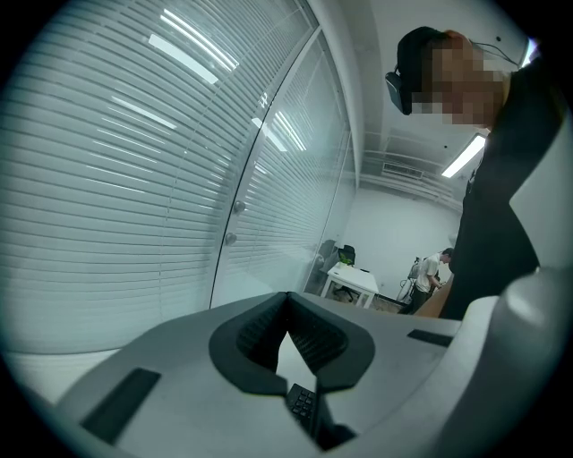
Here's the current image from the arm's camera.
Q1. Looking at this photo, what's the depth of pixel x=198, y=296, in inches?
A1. About 14.2 inches.

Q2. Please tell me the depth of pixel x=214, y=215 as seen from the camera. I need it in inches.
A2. About 14.0 inches.

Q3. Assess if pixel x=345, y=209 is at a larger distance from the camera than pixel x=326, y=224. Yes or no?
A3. Yes.

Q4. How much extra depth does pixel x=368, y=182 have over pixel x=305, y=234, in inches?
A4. About 95.2 inches.

